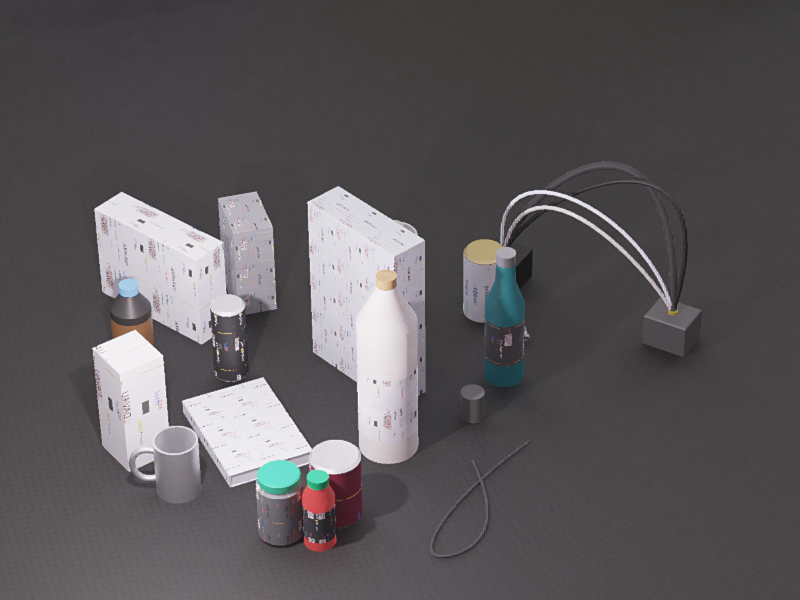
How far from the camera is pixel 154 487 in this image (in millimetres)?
3797

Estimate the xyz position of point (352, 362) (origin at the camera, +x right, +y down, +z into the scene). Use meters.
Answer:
(-0.073, 0.095, 3.976)

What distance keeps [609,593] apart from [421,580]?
0.859ft

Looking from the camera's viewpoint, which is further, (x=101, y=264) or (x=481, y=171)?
(x=481, y=171)

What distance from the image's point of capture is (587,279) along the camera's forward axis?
4.199 m

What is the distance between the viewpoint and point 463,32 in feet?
15.827

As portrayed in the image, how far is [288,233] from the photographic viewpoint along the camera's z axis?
4.310 metres

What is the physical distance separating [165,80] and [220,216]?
65.2 cm

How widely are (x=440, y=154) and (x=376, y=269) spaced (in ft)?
2.356

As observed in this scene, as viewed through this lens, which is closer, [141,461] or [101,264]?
[141,461]

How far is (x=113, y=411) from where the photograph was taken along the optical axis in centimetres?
378.7

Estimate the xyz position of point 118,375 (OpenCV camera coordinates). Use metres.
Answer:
(-0.402, 0.108, 3.721)

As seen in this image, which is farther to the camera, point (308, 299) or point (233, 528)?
point (308, 299)

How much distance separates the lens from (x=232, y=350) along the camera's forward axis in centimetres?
395.3

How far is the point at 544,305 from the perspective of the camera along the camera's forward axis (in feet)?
13.596

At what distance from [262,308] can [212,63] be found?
0.766 m

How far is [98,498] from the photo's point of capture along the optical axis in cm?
377.9

